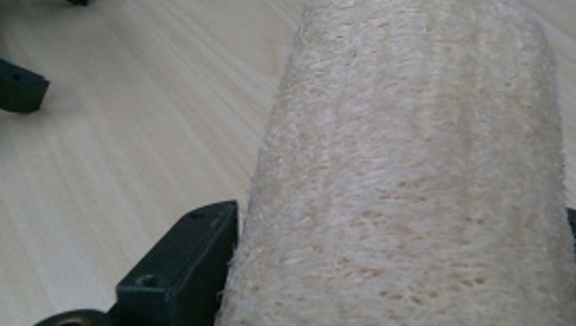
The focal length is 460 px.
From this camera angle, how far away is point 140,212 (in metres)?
0.194

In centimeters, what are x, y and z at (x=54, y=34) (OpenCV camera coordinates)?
(-12.7, -7.0, 27.4)

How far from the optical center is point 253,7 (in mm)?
265

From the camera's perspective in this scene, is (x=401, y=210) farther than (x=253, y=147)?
No

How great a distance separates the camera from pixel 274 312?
0.186ft

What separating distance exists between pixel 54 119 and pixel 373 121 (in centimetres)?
21.1

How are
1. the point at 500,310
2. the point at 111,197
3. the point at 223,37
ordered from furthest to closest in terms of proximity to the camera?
the point at 223,37 → the point at 111,197 → the point at 500,310

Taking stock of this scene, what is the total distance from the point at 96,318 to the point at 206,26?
0.218 metres

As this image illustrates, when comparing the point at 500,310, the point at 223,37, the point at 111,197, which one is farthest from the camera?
the point at 223,37

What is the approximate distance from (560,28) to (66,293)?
0.256m

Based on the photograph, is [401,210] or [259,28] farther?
[259,28]

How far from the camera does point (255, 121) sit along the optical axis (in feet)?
0.705

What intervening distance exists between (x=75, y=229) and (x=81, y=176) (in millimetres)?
27

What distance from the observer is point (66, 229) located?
19.4 cm

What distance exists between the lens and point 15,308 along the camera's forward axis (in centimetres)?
17.7

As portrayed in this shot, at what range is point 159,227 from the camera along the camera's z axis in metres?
0.188

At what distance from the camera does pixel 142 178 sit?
8.03 inches

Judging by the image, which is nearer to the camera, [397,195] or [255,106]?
[397,195]

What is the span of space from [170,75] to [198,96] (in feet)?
0.074

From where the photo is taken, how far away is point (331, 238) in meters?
0.057

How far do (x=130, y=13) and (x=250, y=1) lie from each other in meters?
0.069

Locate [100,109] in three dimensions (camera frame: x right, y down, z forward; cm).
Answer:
(-8.8, -2.5, 23.3)

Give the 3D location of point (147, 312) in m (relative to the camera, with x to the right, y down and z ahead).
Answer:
(-0.019, 0.020, 0.064)
